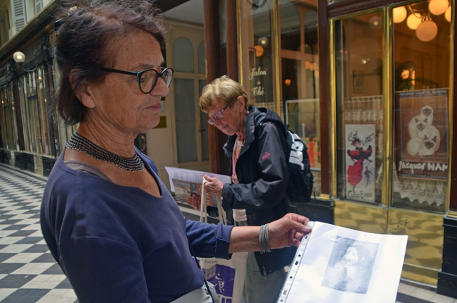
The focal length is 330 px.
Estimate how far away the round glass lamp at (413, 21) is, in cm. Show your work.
Endpoints: (413, 13), (413, 29)
True size ≈ 17.3 cm
Size in pixels = 29 - 13 = 16 px
Depth = focal length * true size / size in pixels = 330 * 17.3 / 16 = 356.8 cm
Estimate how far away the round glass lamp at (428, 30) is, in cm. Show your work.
Endpoints: (415, 30), (437, 30)
True size ≈ 23.0 cm
Size in pixels = 437 - 415 = 22 px
Depth = focal length * true size / size in pixels = 330 * 23.0 / 22 = 345.0 cm
